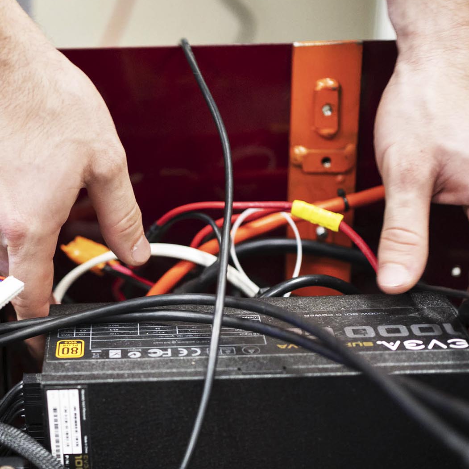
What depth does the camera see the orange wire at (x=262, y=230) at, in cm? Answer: That's 45.8 centimetres.
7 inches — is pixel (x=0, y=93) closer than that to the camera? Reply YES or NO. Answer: NO
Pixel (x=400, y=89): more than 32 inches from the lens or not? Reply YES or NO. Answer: NO
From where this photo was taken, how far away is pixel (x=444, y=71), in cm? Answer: Maybe 39.7 centimetres.
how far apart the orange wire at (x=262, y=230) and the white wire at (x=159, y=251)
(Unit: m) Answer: About 0.055 metres.
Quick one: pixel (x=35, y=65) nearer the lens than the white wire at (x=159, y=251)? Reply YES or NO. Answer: YES
